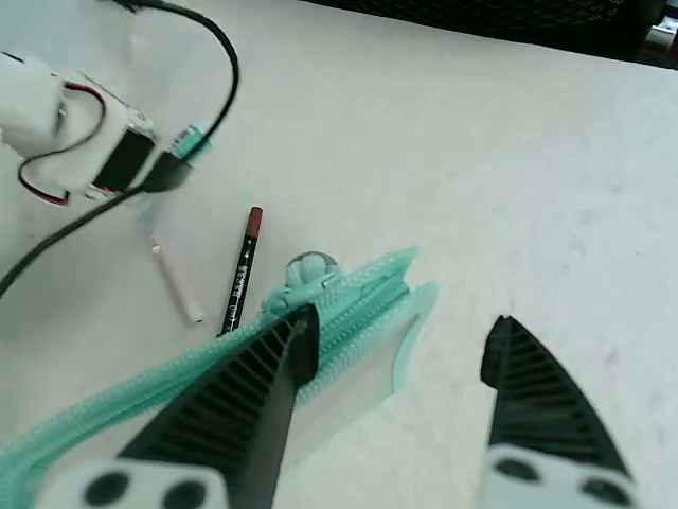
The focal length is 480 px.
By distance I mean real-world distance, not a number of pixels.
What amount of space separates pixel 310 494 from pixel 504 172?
0.236 metres

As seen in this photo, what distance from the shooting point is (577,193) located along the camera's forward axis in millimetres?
315

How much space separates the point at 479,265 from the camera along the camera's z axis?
0.306m

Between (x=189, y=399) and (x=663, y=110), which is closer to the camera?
(x=189, y=399)

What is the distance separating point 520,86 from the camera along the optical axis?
1.108 ft

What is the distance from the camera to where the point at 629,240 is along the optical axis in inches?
12.04

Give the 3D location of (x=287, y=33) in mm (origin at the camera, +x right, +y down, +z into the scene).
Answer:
(-47, -165, 357)

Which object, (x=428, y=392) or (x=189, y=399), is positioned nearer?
(x=189, y=399)

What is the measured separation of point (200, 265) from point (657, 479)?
303 mm

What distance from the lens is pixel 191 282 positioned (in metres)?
0.314

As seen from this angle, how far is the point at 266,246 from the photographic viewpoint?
1.042 feet

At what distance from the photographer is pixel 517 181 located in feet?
1.050

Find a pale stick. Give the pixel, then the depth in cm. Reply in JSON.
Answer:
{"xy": [175, 280], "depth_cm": 31.4}

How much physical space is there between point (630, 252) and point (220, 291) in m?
0.263

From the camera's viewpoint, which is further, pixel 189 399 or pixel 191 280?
pixel 191 280

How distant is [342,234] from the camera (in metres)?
0.317

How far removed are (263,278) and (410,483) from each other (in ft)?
0.499

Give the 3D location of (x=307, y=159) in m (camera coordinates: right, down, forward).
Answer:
(-0.030, -0.066, 0.332)
